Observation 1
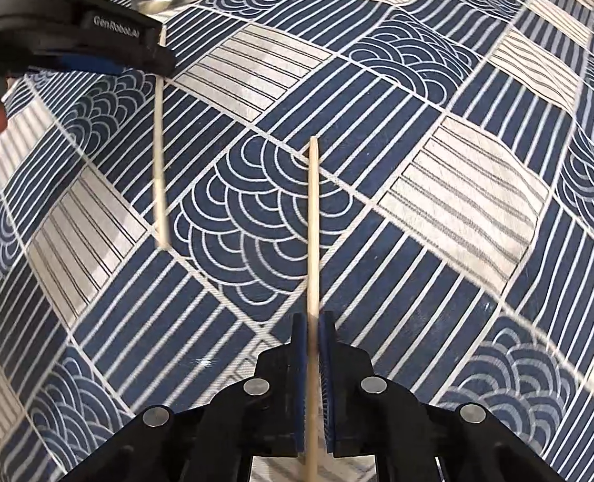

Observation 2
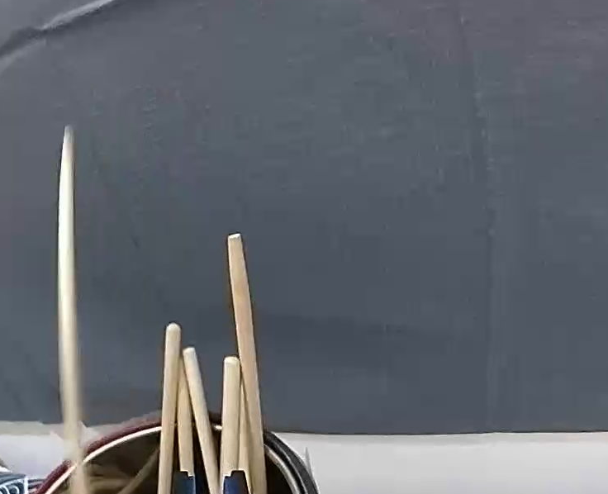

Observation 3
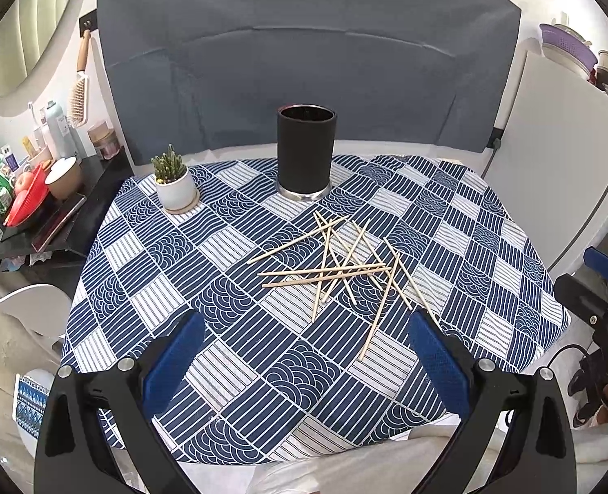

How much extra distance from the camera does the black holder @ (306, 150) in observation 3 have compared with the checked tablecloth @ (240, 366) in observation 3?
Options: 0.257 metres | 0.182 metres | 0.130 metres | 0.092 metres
0.130 metres

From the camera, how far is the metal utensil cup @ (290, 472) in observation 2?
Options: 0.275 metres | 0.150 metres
0.150 metres

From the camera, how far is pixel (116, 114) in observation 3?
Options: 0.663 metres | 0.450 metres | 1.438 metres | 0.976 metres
0.450 metres

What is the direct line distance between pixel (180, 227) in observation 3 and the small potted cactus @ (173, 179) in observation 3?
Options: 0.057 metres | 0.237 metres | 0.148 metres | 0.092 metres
0.092 metres

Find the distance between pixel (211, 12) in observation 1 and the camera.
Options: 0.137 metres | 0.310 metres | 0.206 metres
0.206 metres

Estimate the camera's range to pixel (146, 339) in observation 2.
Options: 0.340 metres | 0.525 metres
0.340 metres

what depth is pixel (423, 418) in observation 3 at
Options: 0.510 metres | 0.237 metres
0.237 metres

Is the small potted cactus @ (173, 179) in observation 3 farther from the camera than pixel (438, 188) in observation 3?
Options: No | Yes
No

